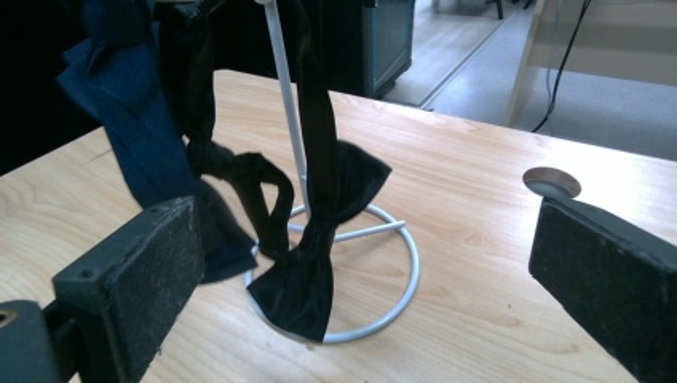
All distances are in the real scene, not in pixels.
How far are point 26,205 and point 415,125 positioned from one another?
0.439 meters

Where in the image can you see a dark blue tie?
[126,120]

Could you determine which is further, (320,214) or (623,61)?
(623,61)

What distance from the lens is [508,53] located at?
7.139 ft

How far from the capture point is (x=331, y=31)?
4.404 ft

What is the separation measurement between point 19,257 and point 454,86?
6.379 ft

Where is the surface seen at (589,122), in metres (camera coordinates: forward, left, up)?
(1.543, -1.130, 0.310)

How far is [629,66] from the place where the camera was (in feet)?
3.709

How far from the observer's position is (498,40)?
7.678ft

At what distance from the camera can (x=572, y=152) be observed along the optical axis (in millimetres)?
363

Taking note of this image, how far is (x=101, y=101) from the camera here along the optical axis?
9.4 centimetres

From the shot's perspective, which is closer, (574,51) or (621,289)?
(621,289)

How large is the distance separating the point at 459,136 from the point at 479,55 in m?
2.100

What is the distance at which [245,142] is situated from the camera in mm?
422

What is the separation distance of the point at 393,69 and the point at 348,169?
1.822 m

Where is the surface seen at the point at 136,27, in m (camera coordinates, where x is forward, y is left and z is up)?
(0.094, 0.055, 0.044)

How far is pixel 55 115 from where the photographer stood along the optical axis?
88.3cm

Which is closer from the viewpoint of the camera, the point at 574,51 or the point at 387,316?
the point at 387,316
